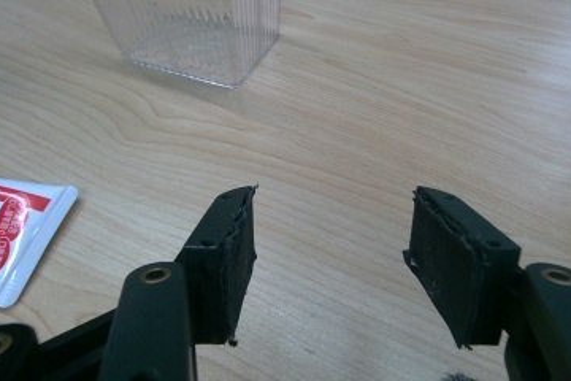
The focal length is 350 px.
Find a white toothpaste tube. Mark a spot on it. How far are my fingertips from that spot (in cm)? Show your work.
Where the fingertips would meet: pixel (330, 216), depth ≈ 11.2 cm
White toothpaste tube: pixel (18, 210), depth ≈ 16.3 cm
Forward = object depth − fingertip depth = 16.3 − 11.2 = 5.1 cm
Right of the fingertips ≈ -14.5 cm
Down from the fingertips ≈ 0.1 cm
Distance = √(forward² + right² + down²) = √(5.1² + (-14.5)² + 0.1²) = 15.4 cm
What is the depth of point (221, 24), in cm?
20.2
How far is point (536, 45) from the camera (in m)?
0.275
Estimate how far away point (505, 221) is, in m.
0.178
